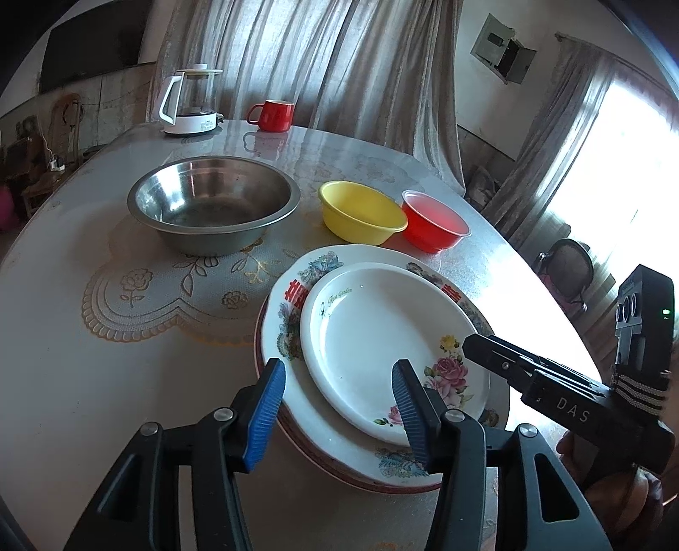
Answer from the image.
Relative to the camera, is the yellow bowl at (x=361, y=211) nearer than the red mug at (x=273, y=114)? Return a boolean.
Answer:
True
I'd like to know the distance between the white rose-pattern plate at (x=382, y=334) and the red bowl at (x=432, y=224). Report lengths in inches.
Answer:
The distance is about 6.9 in.
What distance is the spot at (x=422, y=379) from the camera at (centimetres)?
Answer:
Its depth is about 17.9 cm.
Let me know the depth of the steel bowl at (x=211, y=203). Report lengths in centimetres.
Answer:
Looks like 25.4 cm.
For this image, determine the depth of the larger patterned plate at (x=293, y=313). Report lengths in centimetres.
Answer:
Approximately 16.4 cm.
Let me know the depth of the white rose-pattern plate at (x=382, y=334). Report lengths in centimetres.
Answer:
Somewhere near 20.0 cm.
